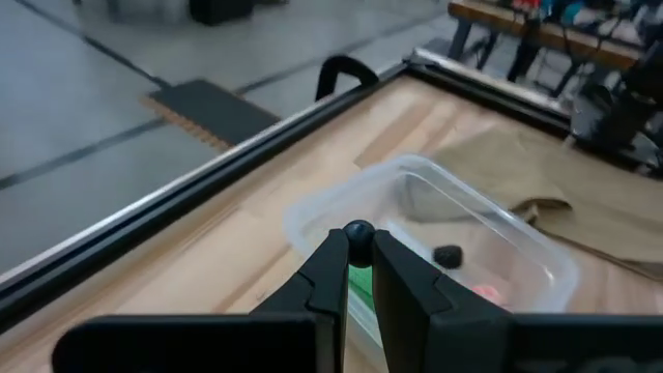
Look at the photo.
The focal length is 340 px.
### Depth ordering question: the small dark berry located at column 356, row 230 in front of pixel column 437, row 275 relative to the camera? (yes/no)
no

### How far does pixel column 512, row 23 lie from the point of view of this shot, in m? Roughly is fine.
It's roughly 1.36 metres from the lens.

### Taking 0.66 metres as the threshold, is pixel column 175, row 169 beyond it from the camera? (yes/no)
yes

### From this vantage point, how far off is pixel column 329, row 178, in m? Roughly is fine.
Pixel column 329, row 178 sits about 0.38 metres away.

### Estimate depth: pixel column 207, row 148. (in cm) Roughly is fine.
177 centimetres.

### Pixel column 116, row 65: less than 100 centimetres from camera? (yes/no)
no

